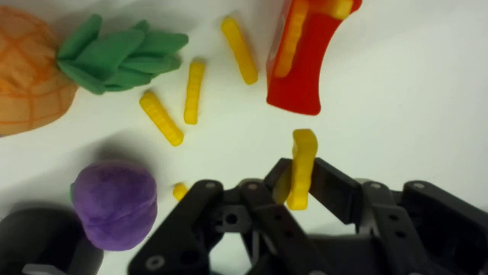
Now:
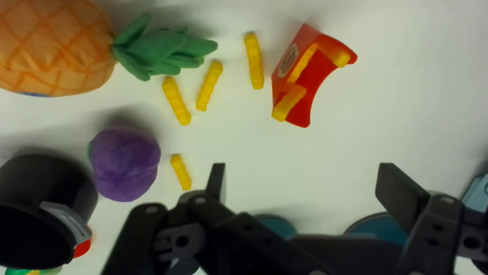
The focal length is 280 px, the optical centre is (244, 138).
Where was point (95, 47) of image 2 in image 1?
[31, 63]
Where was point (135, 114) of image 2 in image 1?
[122, 144]
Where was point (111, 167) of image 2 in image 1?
[94, 209]
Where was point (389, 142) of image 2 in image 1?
[440, 118]
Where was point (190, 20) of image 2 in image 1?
[155, 16]
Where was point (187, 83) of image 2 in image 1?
[170, 95]
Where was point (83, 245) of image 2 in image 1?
out of view
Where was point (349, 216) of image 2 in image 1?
hidden
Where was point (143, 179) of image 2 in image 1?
[137, 219]
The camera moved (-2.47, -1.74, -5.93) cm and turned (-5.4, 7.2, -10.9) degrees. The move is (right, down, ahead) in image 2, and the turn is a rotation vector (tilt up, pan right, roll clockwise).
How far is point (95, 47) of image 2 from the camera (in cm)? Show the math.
Match in image 1: (31, 63)
Lens distortion: small
Corrected for the turn = (31, 63) rotated by (5.4, -7.2, 10.9) degrees = (-17, -26)
Shift in x = -17 - 95 = -112 px
Pixels from centre = -17 - 244 = -261 px
Depth = (focal length * move right - pixels from centre * move ahead) / shift = (280 * (-2.47) - (-261) * (-5.93)) / (-112) = (-691.6 - 1547.73) / (-112) = -2239.33 / (-112) = 20.0 cm
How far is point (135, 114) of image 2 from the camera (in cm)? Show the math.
Match in image 1: (122, 144)
Lens distortion: small
Corrected for the turn = (122, 144) rotated by (5.4, -7.2, 10.9) degrees = (80, 89)
Shift in x = 80 - 135 = -55 px
Pixels from centre = 80 - 244 = -164 px
Depth = (focal length * move right - pixels from centre * move ahead) / shift = (280 * (-2.47) - (-164) * (-5.93)) / (-55) = (-691.6 - 972.52) / (-55) = -1664.12 / (-55) = 30.3 cm
